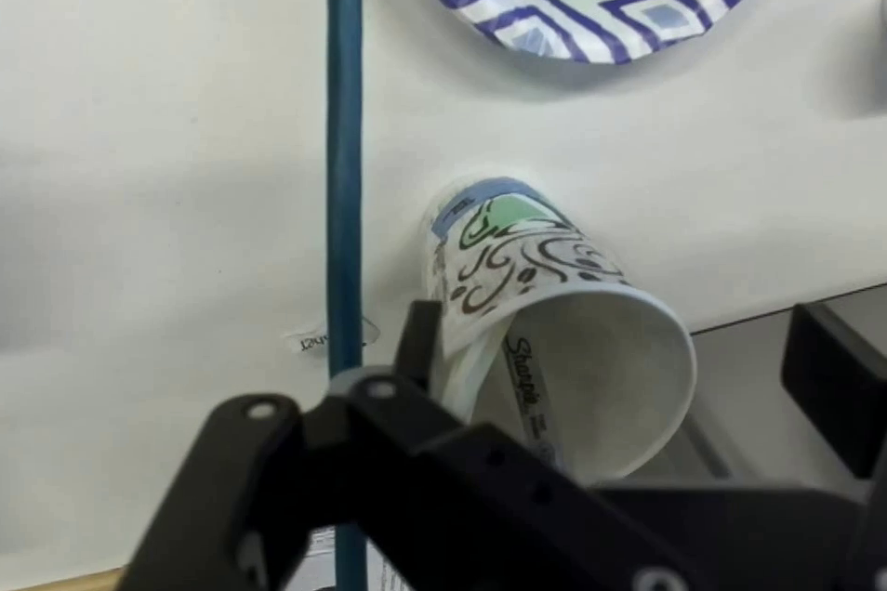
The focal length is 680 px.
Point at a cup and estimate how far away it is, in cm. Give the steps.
Location: (569, 367)
Edges: (427, 242), (659, 448)
Size in the image = sqrt((659 - 427)^2 + (448 - 242)^2) = 310 px
Real size ≈ 11.3 cm
Depth = focal length * real size / size in the image = 680 * 11.3 / 310 = 24.8 cm
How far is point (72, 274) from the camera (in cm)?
27.5
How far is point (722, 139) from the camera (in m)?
0.31
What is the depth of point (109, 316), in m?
0.29
